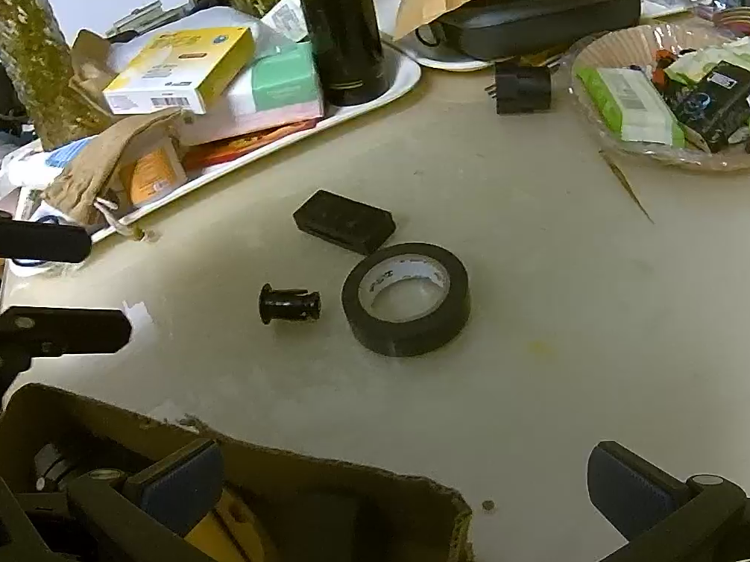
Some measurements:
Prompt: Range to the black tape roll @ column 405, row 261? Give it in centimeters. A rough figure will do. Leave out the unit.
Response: 33

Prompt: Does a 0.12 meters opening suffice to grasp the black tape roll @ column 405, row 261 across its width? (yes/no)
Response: yes

